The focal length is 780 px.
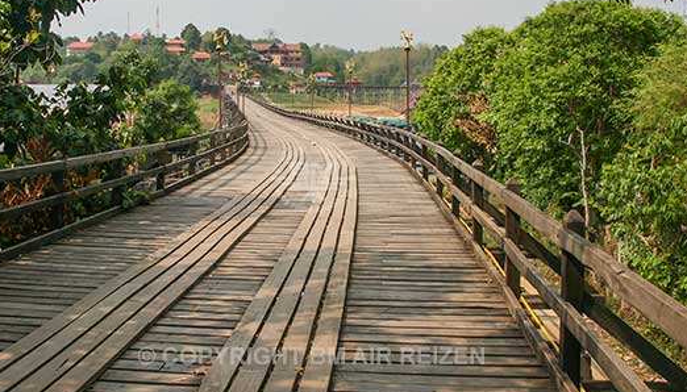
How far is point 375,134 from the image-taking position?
87.3 ft

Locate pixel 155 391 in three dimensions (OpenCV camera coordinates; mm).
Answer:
(-931, 970, 3868)

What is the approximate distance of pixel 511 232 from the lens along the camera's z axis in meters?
5.57

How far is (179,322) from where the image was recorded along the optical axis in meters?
5.07

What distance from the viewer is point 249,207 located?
1076cm

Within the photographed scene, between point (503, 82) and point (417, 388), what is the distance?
25.6 meters

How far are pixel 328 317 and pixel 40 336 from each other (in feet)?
5.89

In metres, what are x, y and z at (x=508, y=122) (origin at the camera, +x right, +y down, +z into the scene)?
(5.38, -2.39, 25.69)

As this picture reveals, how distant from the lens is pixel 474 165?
7750mm

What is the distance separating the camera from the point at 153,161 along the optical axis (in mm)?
11438

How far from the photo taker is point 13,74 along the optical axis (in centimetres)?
940

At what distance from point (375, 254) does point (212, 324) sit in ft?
8.81

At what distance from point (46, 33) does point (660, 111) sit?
1234 cm

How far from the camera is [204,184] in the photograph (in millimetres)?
13975

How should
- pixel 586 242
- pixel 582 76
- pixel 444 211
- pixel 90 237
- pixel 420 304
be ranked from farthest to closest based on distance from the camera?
pixel 582 76, pixel 444 211, pixel 90 237, pixel 420 304, pixel 586 242

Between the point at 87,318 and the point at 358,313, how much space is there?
1790 millimetres

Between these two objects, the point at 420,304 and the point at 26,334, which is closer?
the point at 26,334

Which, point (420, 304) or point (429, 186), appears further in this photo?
point (429, 186)

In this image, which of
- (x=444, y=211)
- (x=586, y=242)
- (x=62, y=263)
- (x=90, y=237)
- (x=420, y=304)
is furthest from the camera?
(x=444, y=211)

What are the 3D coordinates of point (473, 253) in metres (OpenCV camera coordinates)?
(1.22, 0.54, 7.42)

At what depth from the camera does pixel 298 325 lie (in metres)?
4.98

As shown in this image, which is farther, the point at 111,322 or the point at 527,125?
the point at 527,125

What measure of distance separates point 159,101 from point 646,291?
44.1m
